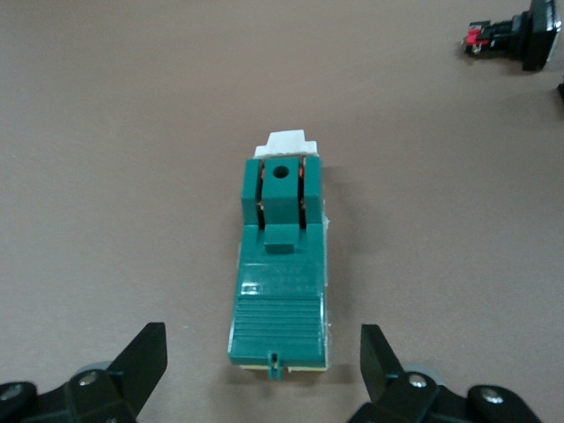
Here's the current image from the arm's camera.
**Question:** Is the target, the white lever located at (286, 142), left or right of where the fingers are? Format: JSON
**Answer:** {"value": "right"}

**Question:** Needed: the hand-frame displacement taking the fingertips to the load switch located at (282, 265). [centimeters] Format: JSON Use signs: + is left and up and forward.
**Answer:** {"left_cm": -0.9, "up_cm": 3.7, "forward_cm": 0.7}

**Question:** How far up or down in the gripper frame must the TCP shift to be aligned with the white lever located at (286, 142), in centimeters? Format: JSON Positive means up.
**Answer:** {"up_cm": 10.2}

